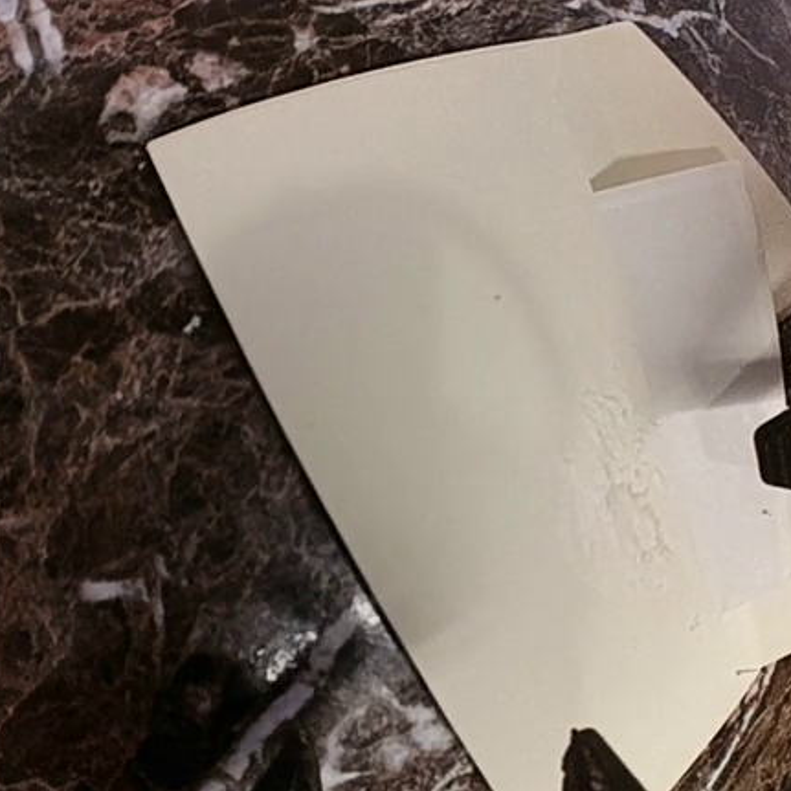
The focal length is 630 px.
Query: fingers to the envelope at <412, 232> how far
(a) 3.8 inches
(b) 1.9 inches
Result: a
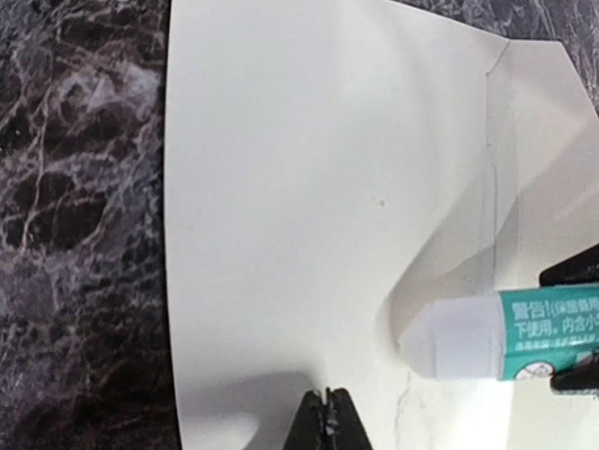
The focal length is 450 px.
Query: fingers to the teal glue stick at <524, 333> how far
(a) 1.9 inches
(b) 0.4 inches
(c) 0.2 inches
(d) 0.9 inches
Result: a
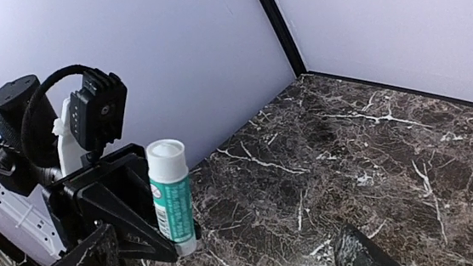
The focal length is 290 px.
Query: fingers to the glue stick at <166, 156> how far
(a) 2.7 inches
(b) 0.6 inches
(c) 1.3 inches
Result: a
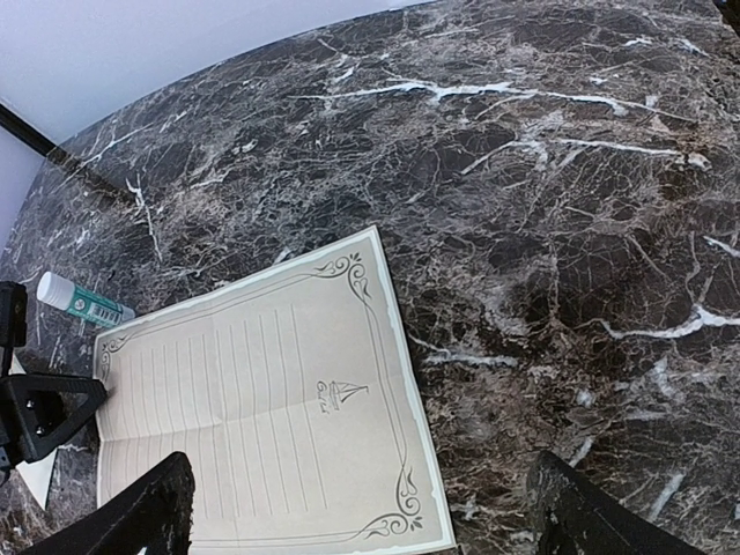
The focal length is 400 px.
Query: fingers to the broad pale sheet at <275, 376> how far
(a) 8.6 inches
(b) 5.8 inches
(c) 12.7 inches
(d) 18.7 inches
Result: b
